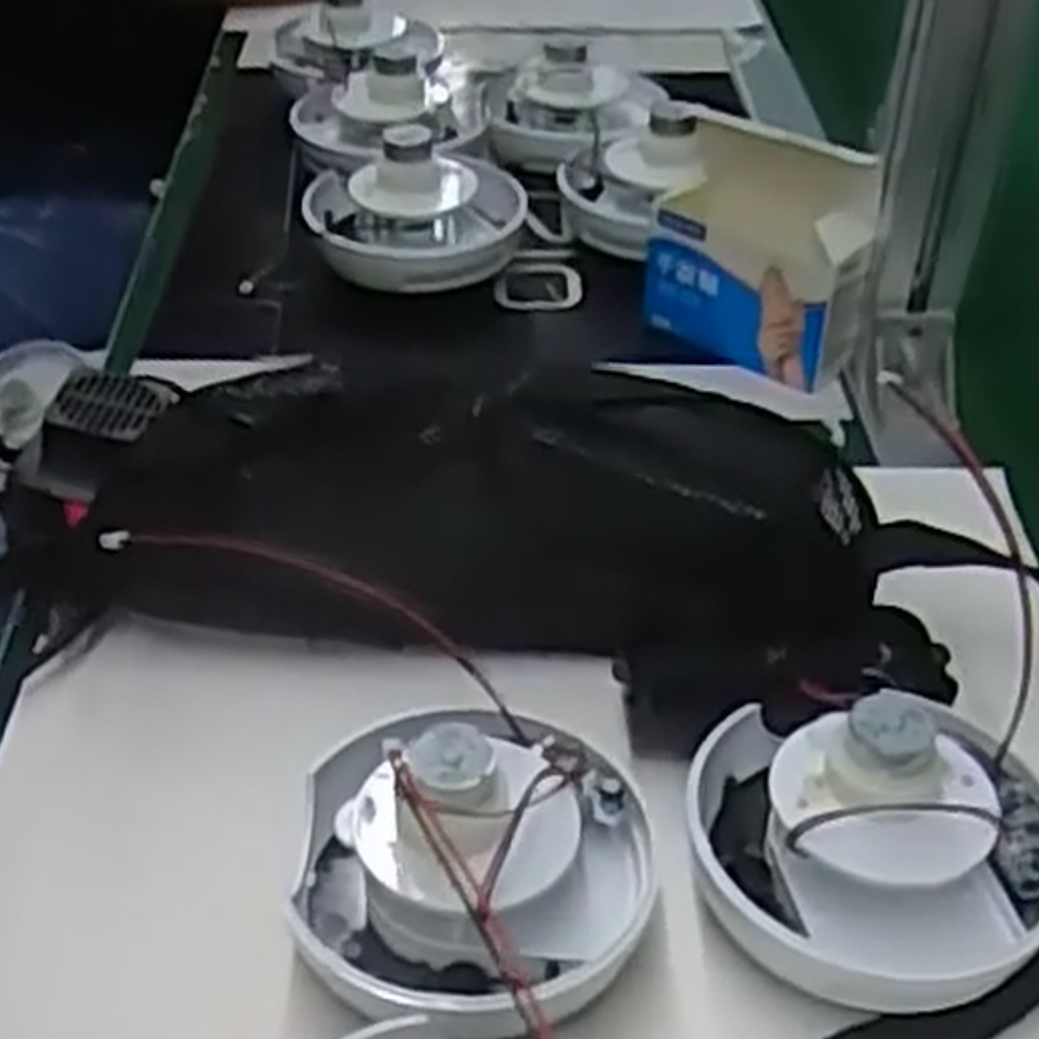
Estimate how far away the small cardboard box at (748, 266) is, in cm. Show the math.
Edge pixels: (798, 134), (732, 365)
Real size ≈ 11.0 cm
Apparent size = √((798 - 732)² + (365 - 134)²) = 240 px
Focal length ≈ 1490 px
Distance from the camera = focal length · real size / apparent size = 1490 · 11.0 / 240 = 68.3 cm
